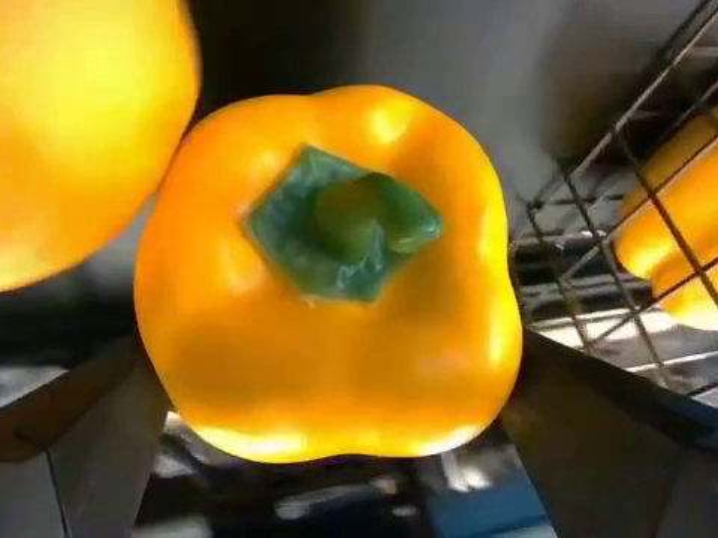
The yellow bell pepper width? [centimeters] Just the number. 6.5
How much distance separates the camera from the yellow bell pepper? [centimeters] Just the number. 7.9
